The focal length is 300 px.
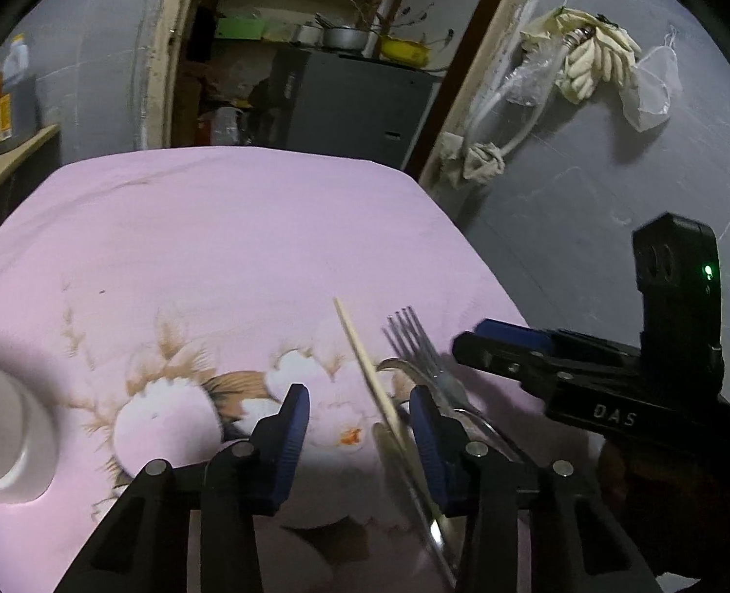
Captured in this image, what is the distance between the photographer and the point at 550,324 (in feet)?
2.014

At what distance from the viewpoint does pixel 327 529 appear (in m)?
0.088

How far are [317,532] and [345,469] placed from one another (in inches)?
1.19

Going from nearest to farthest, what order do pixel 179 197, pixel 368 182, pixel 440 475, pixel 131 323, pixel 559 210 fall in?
1. pixel 440 475
2. pixel 131 323
3. pixel 179 197
4. pixel 368 182
5. pixel 559 210

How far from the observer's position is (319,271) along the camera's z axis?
7.38 inches

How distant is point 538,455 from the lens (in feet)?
0.459

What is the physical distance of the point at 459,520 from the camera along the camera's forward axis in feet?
0.333

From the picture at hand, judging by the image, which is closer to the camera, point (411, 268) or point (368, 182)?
point (411, 268)

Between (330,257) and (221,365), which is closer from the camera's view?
(221,365)

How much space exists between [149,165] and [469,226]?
82.2cm

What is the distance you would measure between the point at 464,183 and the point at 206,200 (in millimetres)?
637

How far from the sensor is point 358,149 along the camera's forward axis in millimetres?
1018

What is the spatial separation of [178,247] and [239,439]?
0.408 ft

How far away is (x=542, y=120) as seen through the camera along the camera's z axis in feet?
1.827

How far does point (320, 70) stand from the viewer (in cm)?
72.4

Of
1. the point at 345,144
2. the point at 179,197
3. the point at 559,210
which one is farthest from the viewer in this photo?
the point at 345,144

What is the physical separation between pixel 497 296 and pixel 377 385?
0.155m

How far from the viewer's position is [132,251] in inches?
5.68

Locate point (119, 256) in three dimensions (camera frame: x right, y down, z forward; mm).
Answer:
(-150, -27, 137)

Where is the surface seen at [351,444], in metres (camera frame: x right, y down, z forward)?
(-0.006, 0.064, 0.119)

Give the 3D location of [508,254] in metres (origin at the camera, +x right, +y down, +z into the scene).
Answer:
(0.376, -0.114, 0.724)

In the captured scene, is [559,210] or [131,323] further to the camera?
[559,210]
